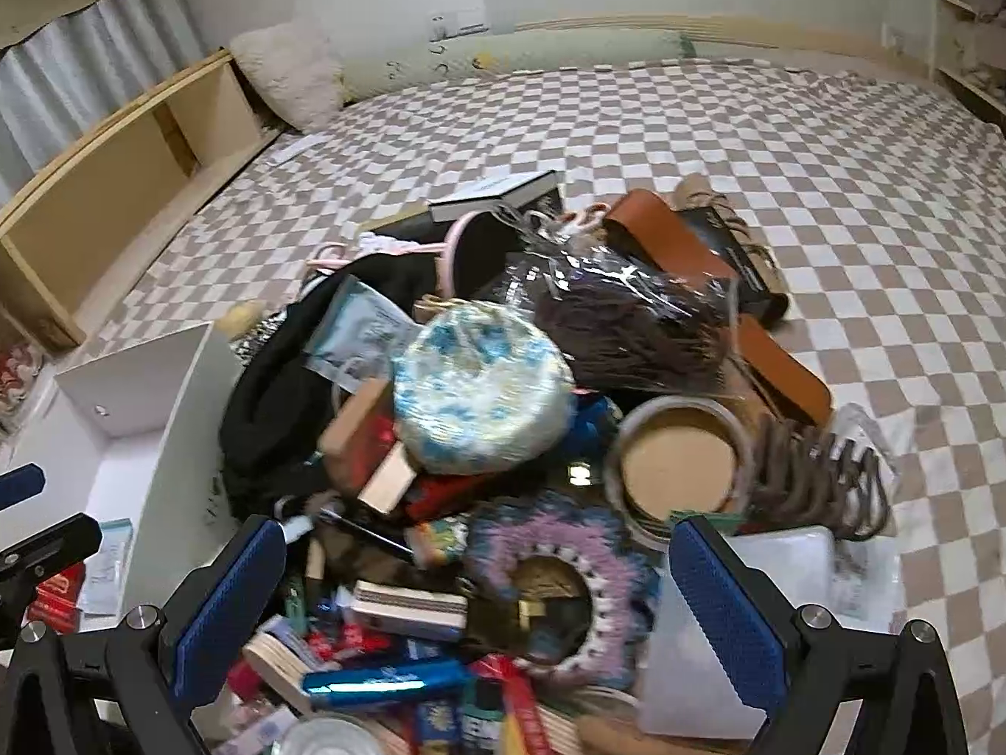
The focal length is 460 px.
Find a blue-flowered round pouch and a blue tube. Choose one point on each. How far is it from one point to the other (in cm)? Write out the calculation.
Blue-flowered round pouch: at (483, 397), depth ≈ 22.5 cm
Blue tube: at (387, 680), depth ≈ 17.9 cm
Offset in the image plane ≈ 14.0 cm
Depth offset = 22.5 - 17.9 = 4.6 cm
Straight-line distance = √(offset in the image plane² + depth offset²) = √(14.0² + 4.6²) = 14.7 cm
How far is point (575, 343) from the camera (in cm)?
24.4
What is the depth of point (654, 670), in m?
0.157
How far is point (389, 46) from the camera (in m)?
0.980
